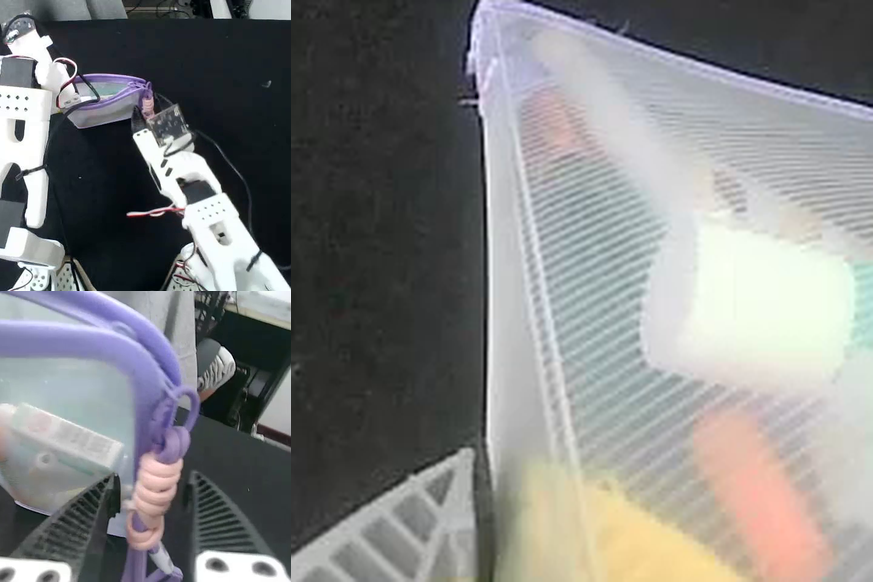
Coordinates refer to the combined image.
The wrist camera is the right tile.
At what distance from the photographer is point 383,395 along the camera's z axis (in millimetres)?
266

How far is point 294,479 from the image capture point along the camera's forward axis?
266 millimetres

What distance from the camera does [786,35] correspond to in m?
0.267

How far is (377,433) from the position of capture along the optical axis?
26.7cm

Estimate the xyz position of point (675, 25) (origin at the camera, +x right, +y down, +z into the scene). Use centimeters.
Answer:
(2.0, -5.7, 26.3)

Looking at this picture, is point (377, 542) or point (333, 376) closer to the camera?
point (377, 542)

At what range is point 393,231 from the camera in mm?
261

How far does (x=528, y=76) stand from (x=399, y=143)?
0.038 metres

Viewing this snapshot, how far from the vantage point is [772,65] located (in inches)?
10.52

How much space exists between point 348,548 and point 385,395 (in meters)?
0.146

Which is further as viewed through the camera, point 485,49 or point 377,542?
point 485,49

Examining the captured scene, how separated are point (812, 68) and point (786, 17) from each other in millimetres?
13

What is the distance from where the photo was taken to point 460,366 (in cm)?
26.8

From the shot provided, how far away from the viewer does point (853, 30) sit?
0.881 ft

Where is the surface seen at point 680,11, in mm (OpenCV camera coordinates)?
(21, -60, 263)

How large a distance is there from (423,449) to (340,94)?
3.08 inches

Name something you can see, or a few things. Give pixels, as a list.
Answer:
- white block [753, 306]
